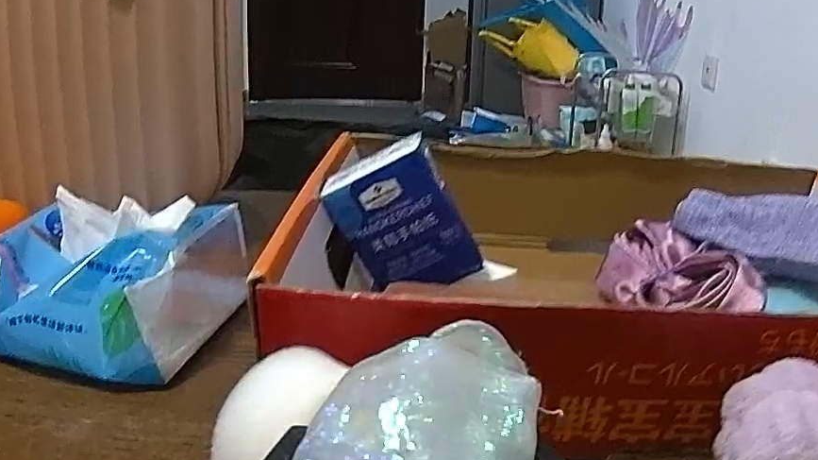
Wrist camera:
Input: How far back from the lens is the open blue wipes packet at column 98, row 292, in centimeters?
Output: Around 29.8 centimeters.
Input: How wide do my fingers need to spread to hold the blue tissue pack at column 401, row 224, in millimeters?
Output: 56 millimeters or so.
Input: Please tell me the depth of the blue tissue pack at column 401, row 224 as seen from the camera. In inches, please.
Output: The camera is 13.4 inches from the blue tissue pack at column 401, row 224.
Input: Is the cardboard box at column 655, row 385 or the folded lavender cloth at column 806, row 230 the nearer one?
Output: The cardboard box.
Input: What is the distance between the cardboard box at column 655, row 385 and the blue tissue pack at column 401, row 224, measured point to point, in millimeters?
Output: Best guess: 149 millimeters.
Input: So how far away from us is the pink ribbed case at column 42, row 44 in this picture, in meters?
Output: The depth is 0.371 meters.
